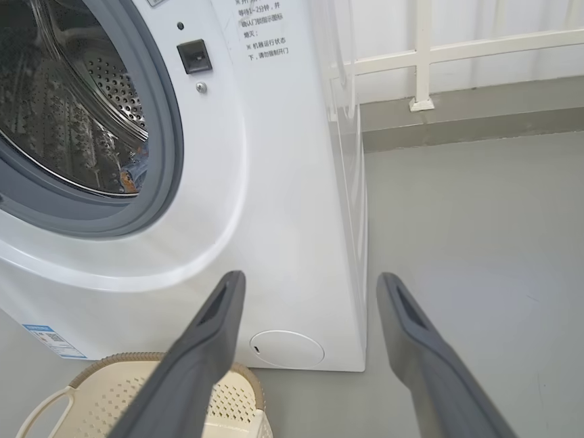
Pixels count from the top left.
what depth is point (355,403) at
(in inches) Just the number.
18.0
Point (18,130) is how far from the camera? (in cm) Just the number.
45.2
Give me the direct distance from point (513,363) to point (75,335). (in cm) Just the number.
67.4
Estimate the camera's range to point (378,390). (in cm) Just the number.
46.1
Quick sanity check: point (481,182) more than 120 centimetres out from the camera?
No.
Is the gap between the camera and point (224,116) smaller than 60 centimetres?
Yes.
